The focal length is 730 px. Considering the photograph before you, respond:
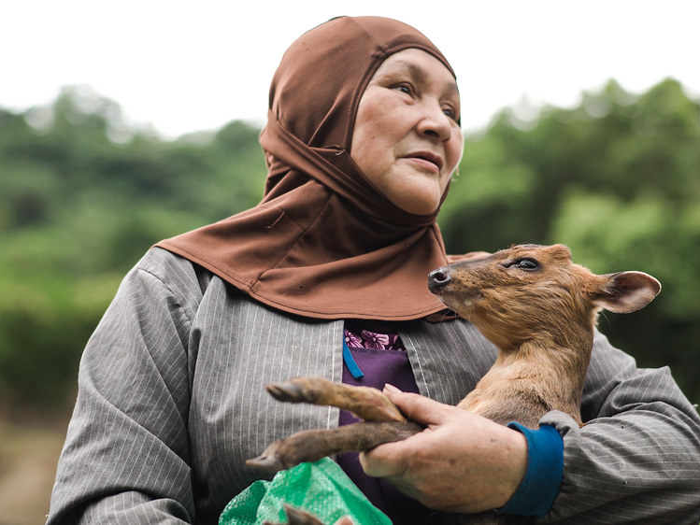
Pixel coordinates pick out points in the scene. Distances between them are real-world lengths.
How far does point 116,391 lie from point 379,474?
2.43ft

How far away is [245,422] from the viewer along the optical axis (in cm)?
193

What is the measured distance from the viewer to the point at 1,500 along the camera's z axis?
16747 mm

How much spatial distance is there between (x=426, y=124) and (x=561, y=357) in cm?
87

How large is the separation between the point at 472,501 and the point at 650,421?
64 centimetres

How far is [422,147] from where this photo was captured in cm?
243

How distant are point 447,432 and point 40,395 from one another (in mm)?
20821

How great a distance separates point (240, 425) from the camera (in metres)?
1.92

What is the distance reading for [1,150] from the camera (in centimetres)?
3850

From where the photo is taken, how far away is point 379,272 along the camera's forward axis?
97.1 inches

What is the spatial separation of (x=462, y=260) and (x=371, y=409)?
106 cm

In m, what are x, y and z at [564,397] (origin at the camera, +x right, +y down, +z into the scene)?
(0.64, 0.40, 2.12)

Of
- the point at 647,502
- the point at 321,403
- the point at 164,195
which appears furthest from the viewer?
the point at 164,195

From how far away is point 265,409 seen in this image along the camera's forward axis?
1.95 meters

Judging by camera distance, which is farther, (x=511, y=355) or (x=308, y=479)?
(x=511, y=355)

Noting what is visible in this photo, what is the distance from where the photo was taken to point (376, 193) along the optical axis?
8.08 feet

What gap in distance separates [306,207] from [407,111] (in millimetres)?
470

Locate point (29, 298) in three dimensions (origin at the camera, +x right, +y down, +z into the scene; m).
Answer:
(-8.93, 1.00, 20.64)

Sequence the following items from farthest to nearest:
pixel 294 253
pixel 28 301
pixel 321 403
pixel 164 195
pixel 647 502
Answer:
pixel 164 195, pixel 28 301, pixel 294 253, pixel 647 502, pixel 321 403

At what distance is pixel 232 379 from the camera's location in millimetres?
2027

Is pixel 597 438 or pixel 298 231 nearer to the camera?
pixel 597 438

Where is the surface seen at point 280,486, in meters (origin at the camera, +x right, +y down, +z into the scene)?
(-0.17, 0.55, 1.78)

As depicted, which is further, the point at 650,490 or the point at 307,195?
the point at 307,195
